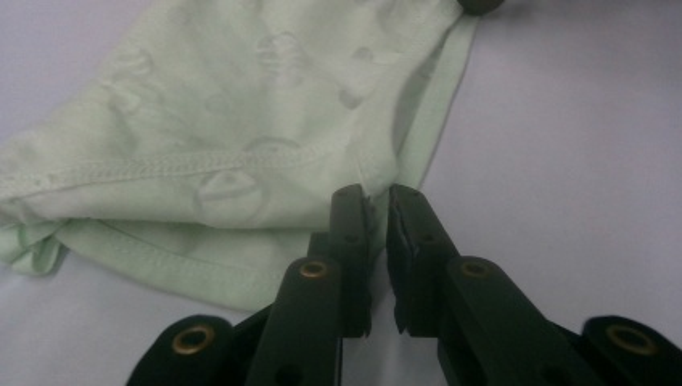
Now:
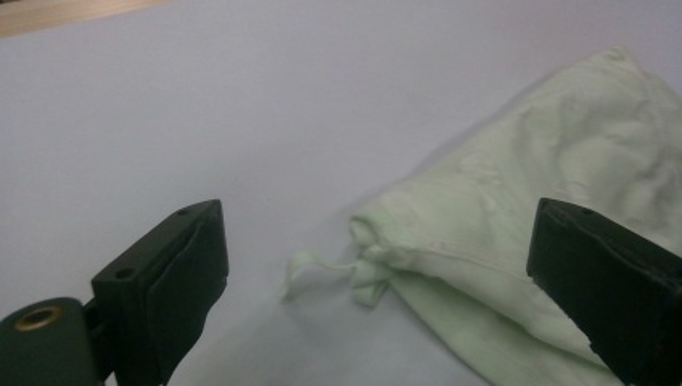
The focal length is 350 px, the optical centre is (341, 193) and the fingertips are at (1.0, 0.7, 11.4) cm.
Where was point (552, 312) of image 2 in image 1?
[230, 194]
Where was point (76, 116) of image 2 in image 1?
out of view
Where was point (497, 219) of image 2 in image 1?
[140, 117]
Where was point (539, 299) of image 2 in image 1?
[210, 186]
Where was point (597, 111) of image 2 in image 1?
out of view
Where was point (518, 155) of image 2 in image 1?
[189, 24]
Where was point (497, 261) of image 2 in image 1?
[142, 167]
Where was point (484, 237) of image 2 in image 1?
[119, 145]
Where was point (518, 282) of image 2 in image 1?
[178, 179]
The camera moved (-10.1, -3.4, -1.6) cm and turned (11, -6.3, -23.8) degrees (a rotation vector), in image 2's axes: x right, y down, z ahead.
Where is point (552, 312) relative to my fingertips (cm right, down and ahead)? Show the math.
In image 1: (230, 194)
Lens distortion: small
Without the rotation = (230, 194) rotated by (-11, 6.3, 23.8) degrees = (265, 223)
Shift in x = 265 - 552 = -287 px
Pixels from centre = 265 - 341 = -76 px
Depth = (focal length * move right - pixels from centre * move ahead) / shift = (350 * (-10.1) - (-76) * (-1.6)) / (-287) = (-3535 - 121.6) / (-287) = -3656.6 / (-287) = 12.7 cm
Right of the camera = (x - centre x) * depth / focal length = (552 - 341) * 12.7 / 350 = 7.7 cm
Down from the camera = (y - centre y) * depth / focal length = (312 - 193) * 12.7 / 350 = 4.3 cm
From the fingertips = (right, down, depth) - fingertips = (7.7, 4.3, 12.7) - (1.0, 0.7, 11.4) = (6.7, 3.6, 1.3) cm
Would the fingertips close on that exact spot? no
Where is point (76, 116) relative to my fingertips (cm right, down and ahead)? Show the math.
In image 1: out of view, so can't triangulate
Depth by eye ~ 18.2 cm
Right of the camera = (x - centre x) * depth / focal length = (76 - 341) * 18.2 / 350 = -13.8 cm
Down from the camera = (y - centre y) * depth / focal length = (116 - 193) * 18.2 / 350 = -4.0 cm
From the fingertips = (right, down, depth) - fingertips = (-13.8, -4.0, 18.2) - (1.0, 0.7, 11.4) = (-14.8, -4.7, 6.8) cm
Would the fingertips close on that exact spot? no
